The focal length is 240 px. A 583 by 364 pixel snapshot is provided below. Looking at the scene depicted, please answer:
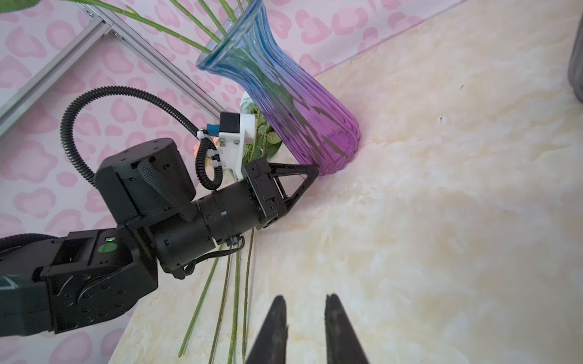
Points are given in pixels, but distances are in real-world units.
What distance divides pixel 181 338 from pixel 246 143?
1.089ft

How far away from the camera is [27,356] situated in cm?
54.8

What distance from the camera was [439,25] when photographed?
35.9cm

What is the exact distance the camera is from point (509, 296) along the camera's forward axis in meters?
0.176

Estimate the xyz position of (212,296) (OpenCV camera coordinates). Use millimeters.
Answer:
(-132, 179, 423)

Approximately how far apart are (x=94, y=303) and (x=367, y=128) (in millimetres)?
363

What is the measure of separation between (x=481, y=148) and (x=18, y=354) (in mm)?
890

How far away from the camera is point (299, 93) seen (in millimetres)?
294

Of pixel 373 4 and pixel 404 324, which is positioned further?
pixel 373 4

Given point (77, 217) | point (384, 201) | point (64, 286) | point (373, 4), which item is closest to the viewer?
point (64, 286)

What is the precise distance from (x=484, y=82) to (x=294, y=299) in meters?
0.333

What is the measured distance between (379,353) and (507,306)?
10.8 cm

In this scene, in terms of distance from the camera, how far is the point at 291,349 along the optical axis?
11.01 inches

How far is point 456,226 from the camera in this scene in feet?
0.724

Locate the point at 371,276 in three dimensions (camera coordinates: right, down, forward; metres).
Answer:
(0.084, 0.092, 0.255)

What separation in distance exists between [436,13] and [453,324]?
45.6cm

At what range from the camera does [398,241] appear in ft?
0.824

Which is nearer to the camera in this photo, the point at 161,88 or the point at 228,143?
the point at 228,143

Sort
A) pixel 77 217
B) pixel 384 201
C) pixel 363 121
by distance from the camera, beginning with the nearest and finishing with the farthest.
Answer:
pixel 384 201 → pixel 363 121 → pixel 77 217

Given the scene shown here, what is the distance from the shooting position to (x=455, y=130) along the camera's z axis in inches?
10.38

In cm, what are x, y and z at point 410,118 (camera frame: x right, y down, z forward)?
(16.0, -8.0, 31.5)

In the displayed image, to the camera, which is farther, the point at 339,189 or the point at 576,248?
the point at 339,189

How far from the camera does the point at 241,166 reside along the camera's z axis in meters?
0.297
